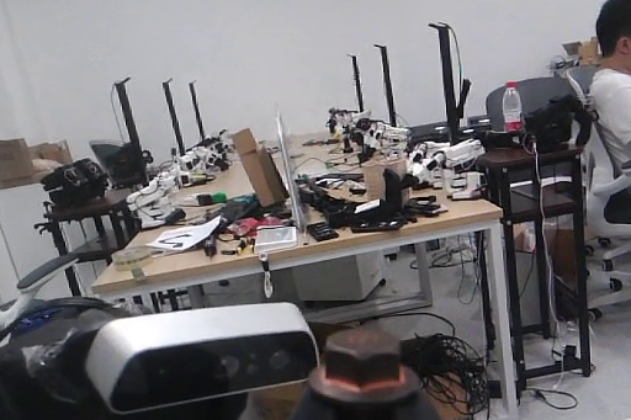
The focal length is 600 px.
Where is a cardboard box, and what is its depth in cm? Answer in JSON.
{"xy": [259, 166], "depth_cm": 214.0}
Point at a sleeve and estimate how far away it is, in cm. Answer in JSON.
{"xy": [626, 113], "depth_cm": 213.8}
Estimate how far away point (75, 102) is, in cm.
420.6
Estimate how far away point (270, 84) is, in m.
4.275
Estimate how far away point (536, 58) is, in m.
4.360
